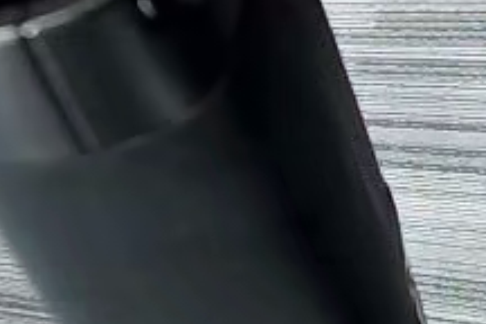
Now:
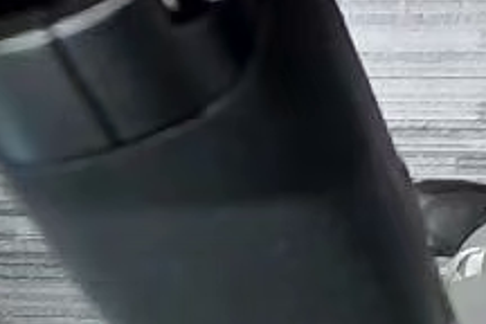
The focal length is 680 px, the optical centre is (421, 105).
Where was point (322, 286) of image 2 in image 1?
on the gripper
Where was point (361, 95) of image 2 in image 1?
on the gripper
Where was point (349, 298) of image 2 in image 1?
on the gripper
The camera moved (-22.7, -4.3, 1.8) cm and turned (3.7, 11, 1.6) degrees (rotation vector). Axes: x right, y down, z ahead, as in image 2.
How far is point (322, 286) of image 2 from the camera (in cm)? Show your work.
Same point in image 1: it moves with the camera, so can't triangulate
Estimated depth ≈ 6.9 cm
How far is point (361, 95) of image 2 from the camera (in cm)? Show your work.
Same point in image 1: it moves with the camera, so can't triangulate
Estimated depth ≈ 7.1 cm
